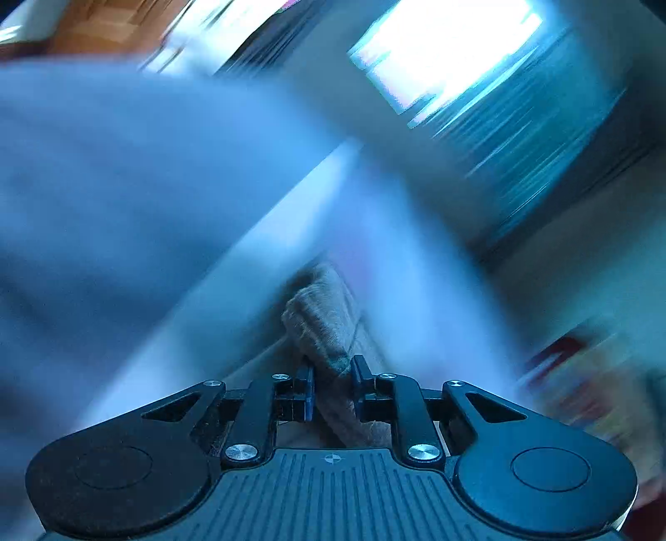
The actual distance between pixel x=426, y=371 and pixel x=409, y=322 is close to 7.0 cm.
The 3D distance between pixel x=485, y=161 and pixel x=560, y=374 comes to 140.0 cm.
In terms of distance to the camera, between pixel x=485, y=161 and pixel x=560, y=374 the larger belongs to pixel x=485, y=161.
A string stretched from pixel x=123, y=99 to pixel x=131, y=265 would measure 20.1 cm.
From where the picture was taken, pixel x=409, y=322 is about 37.3 cm away.
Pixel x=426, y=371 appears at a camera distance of 32.4 cm.
